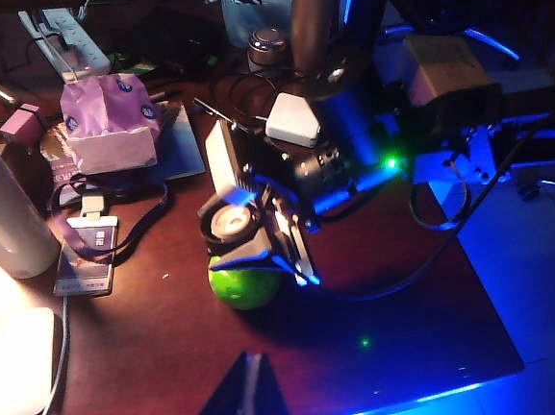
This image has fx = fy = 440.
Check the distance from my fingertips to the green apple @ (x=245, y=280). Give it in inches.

Distance is 14.6 inches.

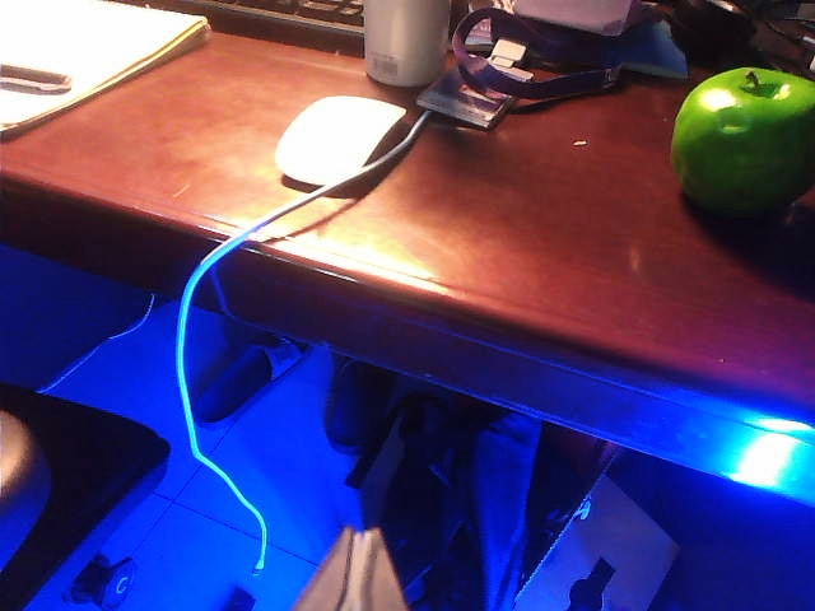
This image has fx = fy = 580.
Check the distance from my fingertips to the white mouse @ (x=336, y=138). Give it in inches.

Distance is 12.3 inches.

